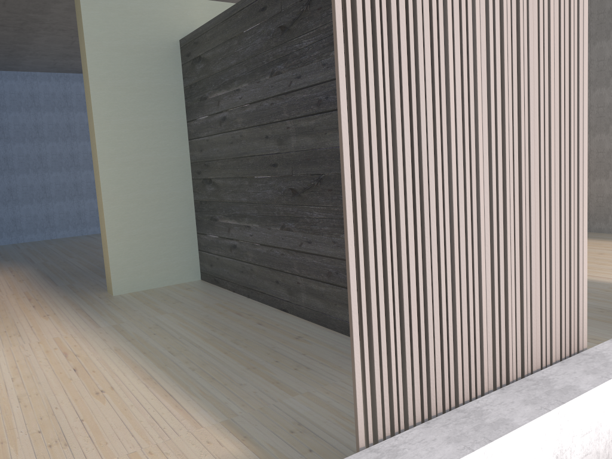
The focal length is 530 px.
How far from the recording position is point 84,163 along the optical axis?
9202 millimetres

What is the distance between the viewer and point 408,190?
1441 mm

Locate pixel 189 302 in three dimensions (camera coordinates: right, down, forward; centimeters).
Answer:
(-91, 56, 411)

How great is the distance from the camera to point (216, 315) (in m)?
3.69

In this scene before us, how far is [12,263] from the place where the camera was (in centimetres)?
663

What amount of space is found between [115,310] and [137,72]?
78.3 inches

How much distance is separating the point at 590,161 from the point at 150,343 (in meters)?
5.28

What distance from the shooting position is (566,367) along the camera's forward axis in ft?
5.94

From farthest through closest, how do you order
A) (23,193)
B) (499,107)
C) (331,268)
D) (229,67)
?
(23,193) > (229,67) > (331,268) > (499,107)

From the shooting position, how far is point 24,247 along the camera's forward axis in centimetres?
809

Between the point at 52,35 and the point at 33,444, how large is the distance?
5.91 metres

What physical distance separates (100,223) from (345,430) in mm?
3271

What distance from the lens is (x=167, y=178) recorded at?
467cm

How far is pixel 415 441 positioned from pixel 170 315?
2.66 meters

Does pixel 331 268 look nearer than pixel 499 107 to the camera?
No

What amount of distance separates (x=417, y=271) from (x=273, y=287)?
2.34 m

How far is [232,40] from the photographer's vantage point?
3.81m

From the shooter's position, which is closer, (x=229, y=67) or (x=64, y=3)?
(x=229, y=67)

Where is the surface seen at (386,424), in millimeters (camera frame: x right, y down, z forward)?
(222, 534, 1456)

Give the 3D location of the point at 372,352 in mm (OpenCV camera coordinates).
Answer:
(179, 332, 1425)

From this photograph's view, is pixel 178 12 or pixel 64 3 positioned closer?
pixel 178 12

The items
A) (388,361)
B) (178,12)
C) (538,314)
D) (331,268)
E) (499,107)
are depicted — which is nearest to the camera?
(388,361)

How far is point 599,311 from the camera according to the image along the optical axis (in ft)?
10.6
